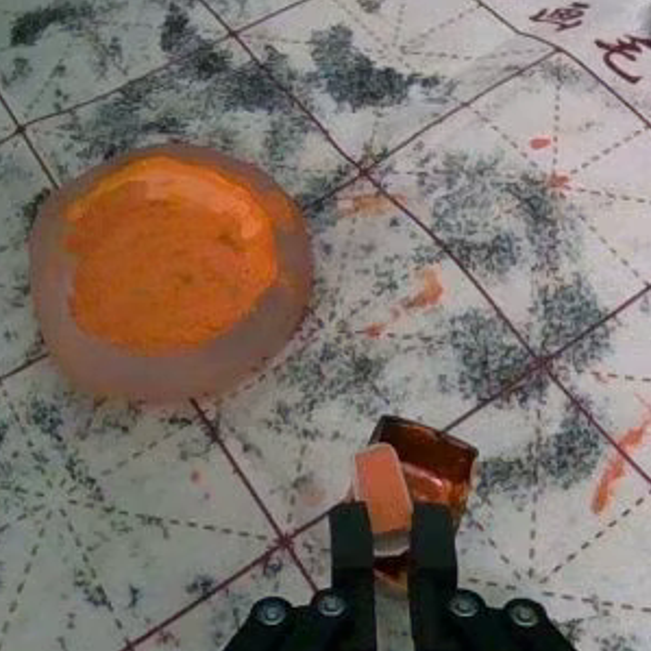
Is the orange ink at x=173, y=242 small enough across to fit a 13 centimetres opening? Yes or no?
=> Yes.
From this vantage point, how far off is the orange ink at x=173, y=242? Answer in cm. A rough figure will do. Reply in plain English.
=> 29 centimetres, roughly.
